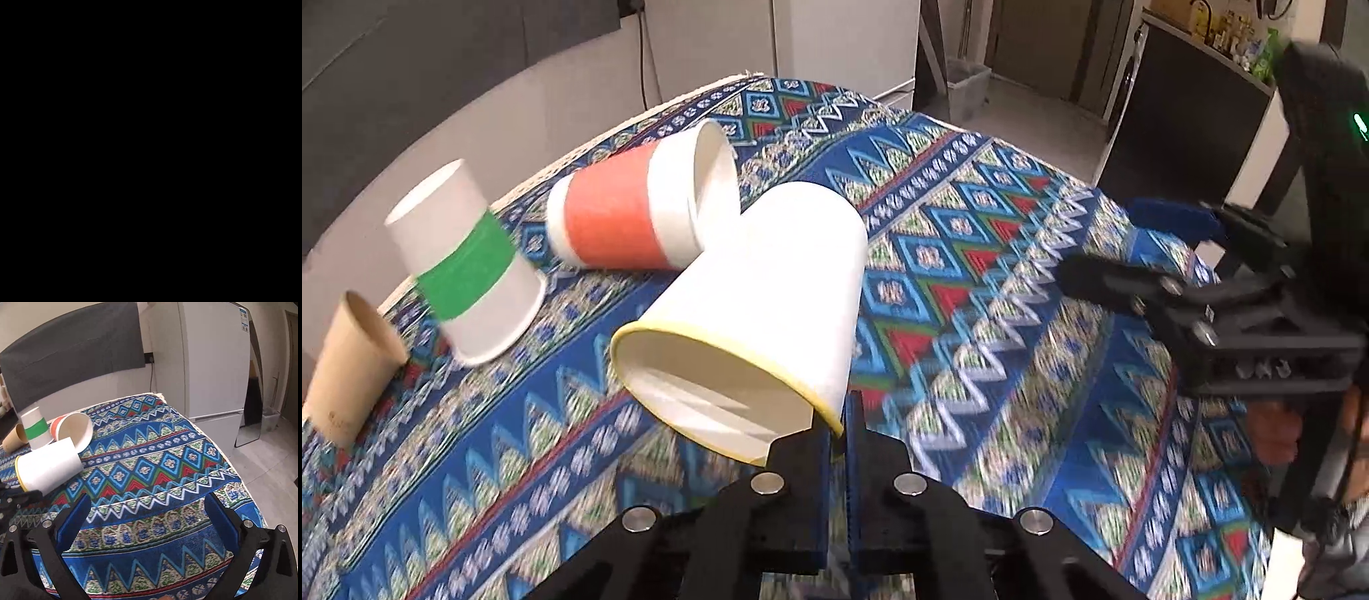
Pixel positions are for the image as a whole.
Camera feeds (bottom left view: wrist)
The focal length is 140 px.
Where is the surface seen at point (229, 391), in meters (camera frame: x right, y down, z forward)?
(0.479, -0.353, 0.682)

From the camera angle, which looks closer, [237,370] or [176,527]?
[176,527]

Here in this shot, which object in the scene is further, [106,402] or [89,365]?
[89,365]

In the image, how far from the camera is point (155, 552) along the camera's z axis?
11.2 cm

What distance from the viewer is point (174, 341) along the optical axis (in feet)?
1.850

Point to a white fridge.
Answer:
(215, 359)

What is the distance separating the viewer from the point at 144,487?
17.5cm

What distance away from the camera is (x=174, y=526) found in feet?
0.429

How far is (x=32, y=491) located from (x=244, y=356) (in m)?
1.028

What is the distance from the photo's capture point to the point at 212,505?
0.092 m

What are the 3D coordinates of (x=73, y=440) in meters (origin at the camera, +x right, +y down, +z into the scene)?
(-0.142, -0.021, 0.236)

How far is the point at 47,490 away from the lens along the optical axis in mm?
145

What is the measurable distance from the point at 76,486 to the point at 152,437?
14.9cm

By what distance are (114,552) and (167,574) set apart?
5.8cm

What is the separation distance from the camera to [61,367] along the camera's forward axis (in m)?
0.741

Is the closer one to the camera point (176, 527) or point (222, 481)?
point (176, 527)

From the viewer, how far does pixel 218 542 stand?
0.109 metres

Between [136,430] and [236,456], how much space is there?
1.256 metres
